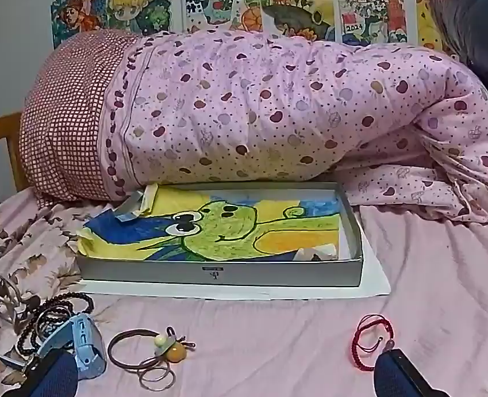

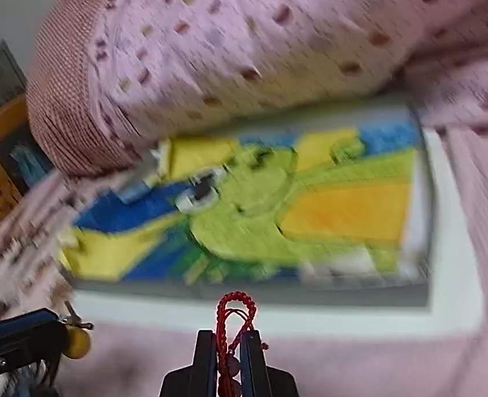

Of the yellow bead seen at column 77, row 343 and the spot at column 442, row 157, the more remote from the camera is the spot at column 442, row 157.
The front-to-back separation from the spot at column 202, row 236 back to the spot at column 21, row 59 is 93.4 centimeters.
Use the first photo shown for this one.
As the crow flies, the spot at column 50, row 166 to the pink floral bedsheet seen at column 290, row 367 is 58.2 centimeters.
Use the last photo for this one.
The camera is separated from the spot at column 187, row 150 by 47.3 centimeters.
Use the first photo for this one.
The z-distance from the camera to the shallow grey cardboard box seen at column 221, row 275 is 38.0 centimeters.
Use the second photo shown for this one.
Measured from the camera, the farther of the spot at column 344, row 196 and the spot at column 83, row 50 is the spot at column 83, row 50.
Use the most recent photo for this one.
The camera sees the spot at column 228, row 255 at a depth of 29.8 centimeters.
